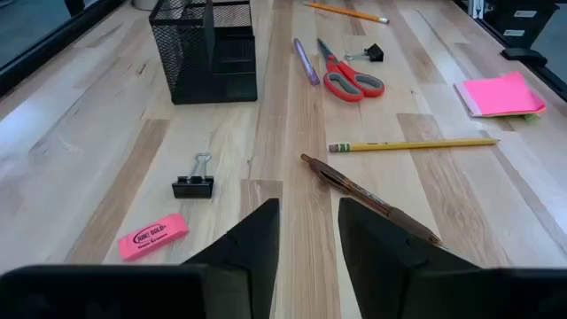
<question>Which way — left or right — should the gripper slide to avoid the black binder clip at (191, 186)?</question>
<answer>right</answer>
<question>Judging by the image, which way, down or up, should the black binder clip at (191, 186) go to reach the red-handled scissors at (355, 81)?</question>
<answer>up</answer>
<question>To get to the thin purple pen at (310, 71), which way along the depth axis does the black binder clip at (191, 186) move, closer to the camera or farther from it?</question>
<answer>farther</answer>
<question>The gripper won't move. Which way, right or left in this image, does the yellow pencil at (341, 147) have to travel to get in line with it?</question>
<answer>left</answer>
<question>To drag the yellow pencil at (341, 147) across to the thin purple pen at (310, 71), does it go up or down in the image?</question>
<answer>up</answer>
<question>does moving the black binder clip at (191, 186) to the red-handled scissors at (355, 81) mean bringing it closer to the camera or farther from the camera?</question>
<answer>farther</answer>
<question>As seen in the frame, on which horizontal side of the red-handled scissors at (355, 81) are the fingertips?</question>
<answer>left</answer>
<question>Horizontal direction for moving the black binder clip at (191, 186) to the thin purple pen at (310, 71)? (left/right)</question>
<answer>right</answer>
